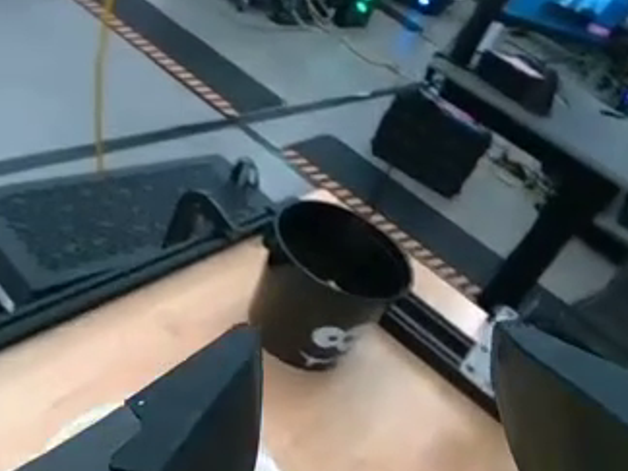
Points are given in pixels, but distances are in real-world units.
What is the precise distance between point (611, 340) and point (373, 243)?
255 millimetres

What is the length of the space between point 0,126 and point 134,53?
1.080m

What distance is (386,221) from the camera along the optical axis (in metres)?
2.788

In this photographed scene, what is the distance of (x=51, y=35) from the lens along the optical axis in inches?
113.72

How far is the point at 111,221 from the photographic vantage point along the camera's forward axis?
43.79 inches

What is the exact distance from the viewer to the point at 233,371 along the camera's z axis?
0.085m

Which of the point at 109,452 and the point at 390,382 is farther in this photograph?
the point at 390,382

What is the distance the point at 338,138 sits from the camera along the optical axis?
3.306 metres

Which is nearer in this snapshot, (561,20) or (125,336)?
(125,336)

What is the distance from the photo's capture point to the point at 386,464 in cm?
57.2

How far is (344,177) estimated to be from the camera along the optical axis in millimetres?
2967

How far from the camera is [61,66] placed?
8.851ft

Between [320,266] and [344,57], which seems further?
[344,57]

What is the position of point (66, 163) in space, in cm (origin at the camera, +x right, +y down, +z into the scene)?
(-85.8, -24.8, 218.1)

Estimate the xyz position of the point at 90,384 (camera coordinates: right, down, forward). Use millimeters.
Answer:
(-180, 120, 501)

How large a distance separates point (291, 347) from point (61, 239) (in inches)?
23.08

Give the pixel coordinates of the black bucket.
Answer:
[330,285]

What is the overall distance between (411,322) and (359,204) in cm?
208.6
